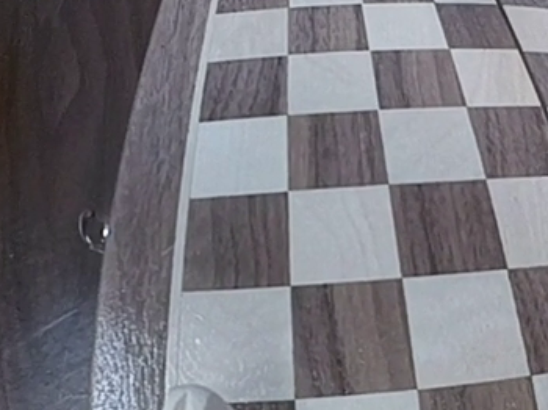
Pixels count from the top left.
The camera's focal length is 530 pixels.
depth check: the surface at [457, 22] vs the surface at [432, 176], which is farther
The surface at [457, 22]

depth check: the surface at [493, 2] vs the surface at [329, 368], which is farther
The surface at [493, 2]

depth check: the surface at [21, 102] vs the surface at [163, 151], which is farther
The surface at [21, 102]

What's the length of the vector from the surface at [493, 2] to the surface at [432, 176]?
10.1 centimetres

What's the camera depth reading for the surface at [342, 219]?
14.8 centimetres

